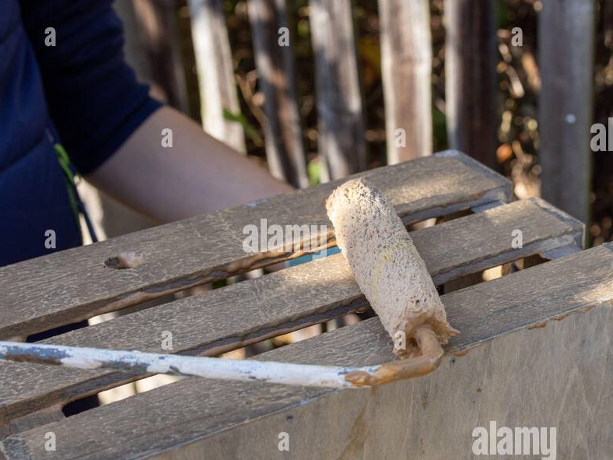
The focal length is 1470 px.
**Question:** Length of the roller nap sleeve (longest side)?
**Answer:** 10.1 cm

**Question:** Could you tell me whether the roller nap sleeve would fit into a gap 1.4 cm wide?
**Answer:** No

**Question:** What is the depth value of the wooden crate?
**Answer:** 75.0 cm

